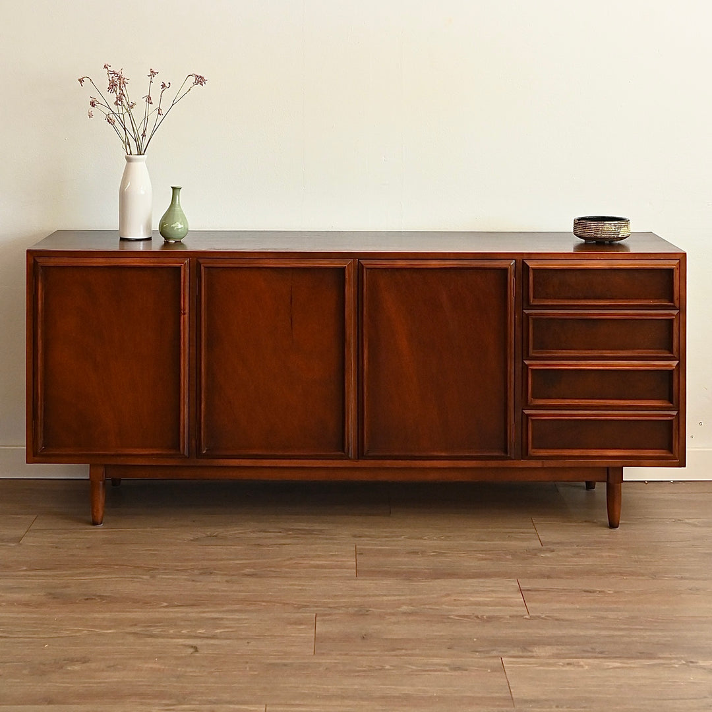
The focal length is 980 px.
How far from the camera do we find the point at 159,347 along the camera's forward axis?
2684 millimetres

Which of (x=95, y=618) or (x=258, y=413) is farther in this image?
(x=258, y=413)

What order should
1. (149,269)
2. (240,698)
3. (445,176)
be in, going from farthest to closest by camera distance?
1. (445,176)
2. (149,269)
3. (240,698)

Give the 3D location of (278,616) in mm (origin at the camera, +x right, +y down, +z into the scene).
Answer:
(-178, 598, 2236)

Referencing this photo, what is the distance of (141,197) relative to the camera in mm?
2820

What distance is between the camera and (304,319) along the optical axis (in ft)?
8.78

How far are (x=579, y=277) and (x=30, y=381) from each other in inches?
60.1

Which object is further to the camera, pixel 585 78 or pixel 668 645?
pixel 585 78

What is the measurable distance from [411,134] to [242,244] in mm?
711

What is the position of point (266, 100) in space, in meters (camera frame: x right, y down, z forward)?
(-0.28, -0.81, 3.08)

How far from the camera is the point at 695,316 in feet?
10.5

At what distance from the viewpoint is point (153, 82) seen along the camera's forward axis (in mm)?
3059

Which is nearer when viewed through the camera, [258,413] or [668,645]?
[668,645]

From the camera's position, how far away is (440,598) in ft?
7.67

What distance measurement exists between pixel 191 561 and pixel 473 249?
1.12m

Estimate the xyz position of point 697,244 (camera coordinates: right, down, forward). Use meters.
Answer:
(1.10, -0.36, 3.15)

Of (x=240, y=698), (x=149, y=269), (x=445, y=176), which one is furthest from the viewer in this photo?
(x=445, y=176)

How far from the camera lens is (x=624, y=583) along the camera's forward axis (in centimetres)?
242

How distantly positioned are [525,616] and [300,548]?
68 centimetres

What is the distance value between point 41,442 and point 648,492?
1864 millimetres

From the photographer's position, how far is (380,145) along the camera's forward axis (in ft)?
10.2

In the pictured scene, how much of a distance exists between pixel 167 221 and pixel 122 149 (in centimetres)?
47

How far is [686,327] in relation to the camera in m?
3.00
